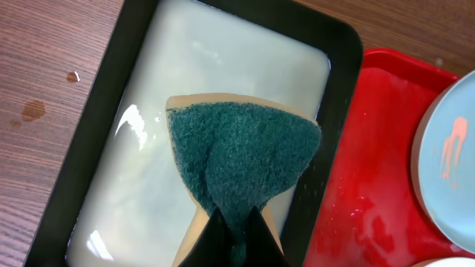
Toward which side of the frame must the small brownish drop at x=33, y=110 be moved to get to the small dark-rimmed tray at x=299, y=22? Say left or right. right
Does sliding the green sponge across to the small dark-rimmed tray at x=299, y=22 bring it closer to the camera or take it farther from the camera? farther
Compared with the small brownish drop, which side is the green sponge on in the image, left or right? right
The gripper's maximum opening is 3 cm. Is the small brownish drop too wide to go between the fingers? no
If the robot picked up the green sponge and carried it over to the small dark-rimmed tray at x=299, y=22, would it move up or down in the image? up
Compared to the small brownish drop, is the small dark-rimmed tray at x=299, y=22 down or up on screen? up
